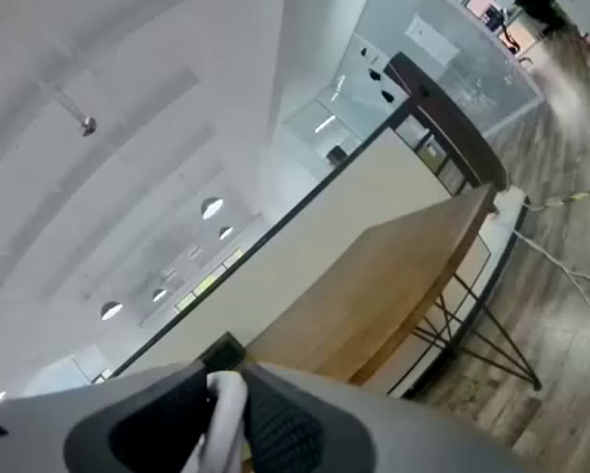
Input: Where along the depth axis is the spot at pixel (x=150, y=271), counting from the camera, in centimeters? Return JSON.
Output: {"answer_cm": 520.8}
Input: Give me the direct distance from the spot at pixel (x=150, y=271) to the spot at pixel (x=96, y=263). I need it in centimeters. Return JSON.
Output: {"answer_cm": 169.9}
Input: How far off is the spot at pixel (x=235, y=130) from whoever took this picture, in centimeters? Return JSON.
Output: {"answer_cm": 361.9}
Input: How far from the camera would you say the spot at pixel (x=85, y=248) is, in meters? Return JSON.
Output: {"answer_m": 3.138}
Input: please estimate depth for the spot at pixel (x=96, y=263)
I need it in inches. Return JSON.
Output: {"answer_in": 140.5}
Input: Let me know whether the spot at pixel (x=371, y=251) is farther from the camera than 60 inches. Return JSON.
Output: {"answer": false}
